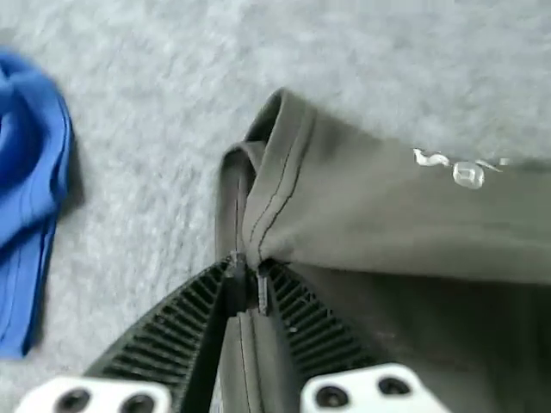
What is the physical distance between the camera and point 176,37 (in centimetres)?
22.0

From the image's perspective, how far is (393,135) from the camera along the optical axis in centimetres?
20.6

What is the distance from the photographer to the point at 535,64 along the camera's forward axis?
0.21m

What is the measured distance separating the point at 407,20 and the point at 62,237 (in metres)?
0.22

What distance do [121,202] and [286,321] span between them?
14.0cm

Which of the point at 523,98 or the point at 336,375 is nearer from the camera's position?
the point at 336,375

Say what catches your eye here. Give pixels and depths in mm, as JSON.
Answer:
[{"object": "blue shirt", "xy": [26, 197], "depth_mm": 196}]

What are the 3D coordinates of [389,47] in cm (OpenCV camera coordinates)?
(6.7, -8.3, 21.3)

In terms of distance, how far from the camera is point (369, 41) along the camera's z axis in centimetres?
21.4

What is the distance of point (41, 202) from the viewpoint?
0.639 ft

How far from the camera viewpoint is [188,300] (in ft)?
0.34

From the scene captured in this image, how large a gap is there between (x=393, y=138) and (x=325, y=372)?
0.15 m

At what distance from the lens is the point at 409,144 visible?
0.672ft

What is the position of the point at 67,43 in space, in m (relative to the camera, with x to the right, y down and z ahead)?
(-0.113, -0.090, 0.223)

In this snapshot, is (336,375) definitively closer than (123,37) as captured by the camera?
Yes

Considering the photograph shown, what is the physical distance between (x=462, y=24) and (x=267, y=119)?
0.12 m

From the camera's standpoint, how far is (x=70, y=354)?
199mm
